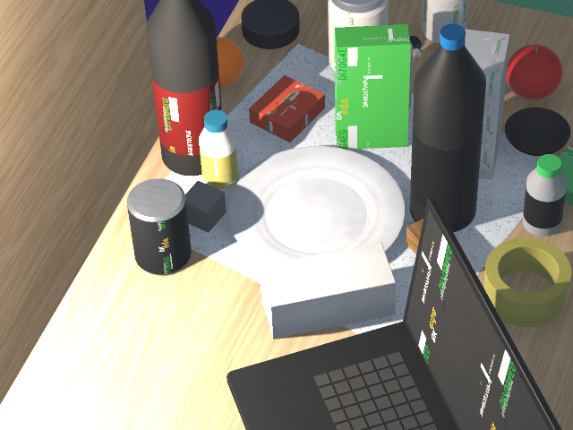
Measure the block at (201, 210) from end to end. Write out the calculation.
Physical span ~ 5.5 cm
Edges: (195, 225), (212, 187)
Span in the image = sqrt((212 - 195)**2 + (225 - 187)**2) = 42 px
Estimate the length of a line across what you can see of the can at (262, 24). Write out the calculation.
Physical span ~ 8.3 cm
Edges: (242, 24), (299, 24)
Span in the image = 299 - 242 = 57 px
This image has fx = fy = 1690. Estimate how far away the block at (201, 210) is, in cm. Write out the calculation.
Distance from the camera = focal length * physical span / span in the image = 1690 * 5.5 / 42 = 221.3 cm
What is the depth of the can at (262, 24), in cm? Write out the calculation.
Distance from the camera = focal length * physical span / span in the image = 1690 * 8.3 / 57 = 246.1 cm
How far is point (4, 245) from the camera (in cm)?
250.9
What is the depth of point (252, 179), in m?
2.265
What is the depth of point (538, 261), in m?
2.139
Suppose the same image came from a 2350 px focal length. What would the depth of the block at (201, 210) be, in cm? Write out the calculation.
Distance from the camera = focal length * physical span / span in the image = 2350 * 5.5 / 42 = 307.7 cm
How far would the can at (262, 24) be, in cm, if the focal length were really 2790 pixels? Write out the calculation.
Distance from the camera = focal length * physical span / span in the image = 2790 * 8.3 / 57 = 406.3 cm
